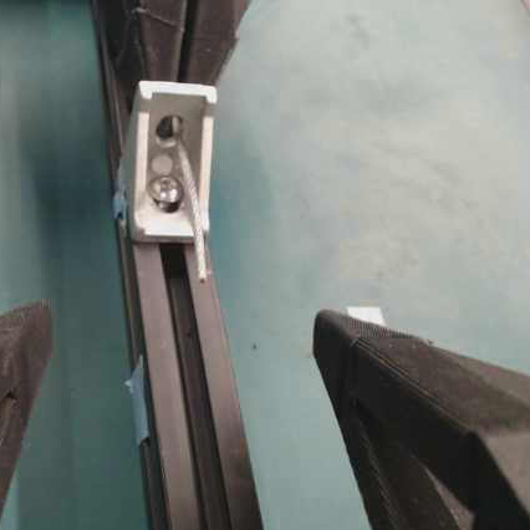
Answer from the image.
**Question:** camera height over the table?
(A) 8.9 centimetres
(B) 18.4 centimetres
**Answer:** B

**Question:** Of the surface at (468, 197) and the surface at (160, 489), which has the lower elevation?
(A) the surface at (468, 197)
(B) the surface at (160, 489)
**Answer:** A

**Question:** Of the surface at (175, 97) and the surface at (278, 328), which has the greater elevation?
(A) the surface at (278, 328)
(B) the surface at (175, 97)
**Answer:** B

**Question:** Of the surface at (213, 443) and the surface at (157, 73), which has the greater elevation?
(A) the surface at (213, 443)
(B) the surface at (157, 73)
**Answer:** B

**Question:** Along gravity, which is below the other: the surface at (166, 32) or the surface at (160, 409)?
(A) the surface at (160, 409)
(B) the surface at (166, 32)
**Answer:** A

